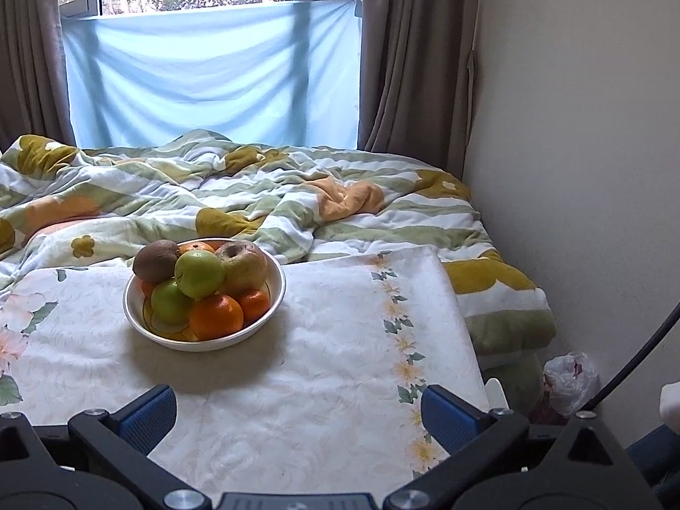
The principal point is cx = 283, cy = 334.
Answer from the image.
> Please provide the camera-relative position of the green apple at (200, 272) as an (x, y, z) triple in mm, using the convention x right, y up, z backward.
-98, 26, -392
